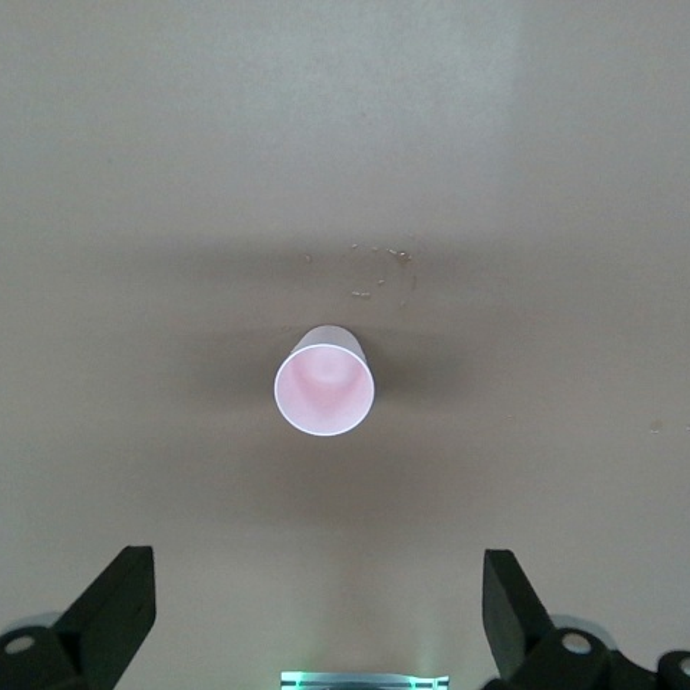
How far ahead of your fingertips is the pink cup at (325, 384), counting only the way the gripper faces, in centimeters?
34.2 centimeters forward.

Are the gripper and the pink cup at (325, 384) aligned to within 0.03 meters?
yes

